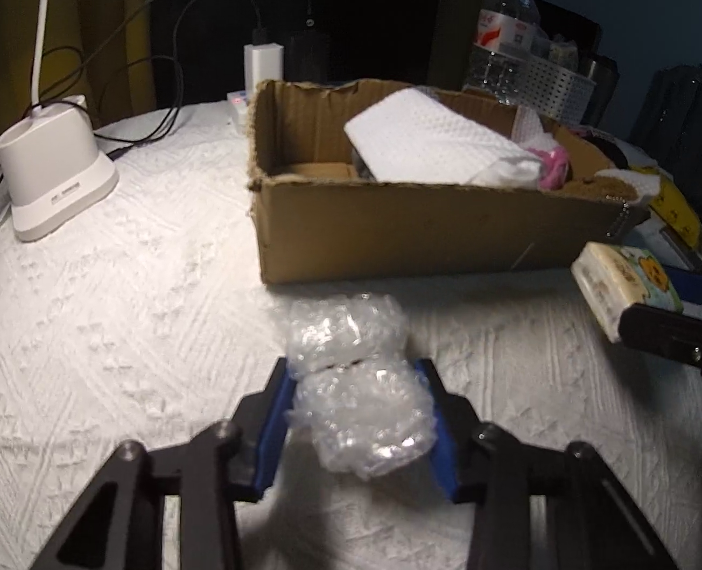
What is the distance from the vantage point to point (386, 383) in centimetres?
9.6

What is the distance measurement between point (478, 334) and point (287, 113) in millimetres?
181

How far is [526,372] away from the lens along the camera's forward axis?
0.474ft

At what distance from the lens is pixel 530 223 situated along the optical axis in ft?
0.48

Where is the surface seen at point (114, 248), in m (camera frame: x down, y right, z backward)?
(-0.023, -0.144, -0.164)

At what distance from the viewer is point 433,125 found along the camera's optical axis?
0.17m

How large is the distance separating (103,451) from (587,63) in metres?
0.70

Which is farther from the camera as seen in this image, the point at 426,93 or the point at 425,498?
the point at 426,93

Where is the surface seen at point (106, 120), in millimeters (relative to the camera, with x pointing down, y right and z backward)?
(-240, -357, -339)

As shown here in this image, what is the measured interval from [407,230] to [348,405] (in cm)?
7.8

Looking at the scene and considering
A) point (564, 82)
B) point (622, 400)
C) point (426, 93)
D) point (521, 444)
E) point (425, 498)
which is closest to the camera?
point (521, 444)

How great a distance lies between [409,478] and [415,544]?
28mm

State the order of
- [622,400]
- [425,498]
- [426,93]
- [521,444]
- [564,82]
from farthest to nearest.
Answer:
[564,82] > [426,93] > [622,400] > [425,498] > [521,444]

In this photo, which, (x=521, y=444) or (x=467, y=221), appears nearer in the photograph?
(x=521, y=444)

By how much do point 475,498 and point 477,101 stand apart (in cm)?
25.6

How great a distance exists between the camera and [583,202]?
13.3 cm

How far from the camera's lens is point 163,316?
0.14 meters

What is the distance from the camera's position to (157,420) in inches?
4.29

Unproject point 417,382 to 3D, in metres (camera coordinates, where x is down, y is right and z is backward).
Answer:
(0.031, 0.021, -0.100)

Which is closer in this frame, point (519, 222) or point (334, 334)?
point (334, 334)

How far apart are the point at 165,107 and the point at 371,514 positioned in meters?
0.58

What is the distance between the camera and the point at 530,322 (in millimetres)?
166

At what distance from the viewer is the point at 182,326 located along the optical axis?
0.456ft
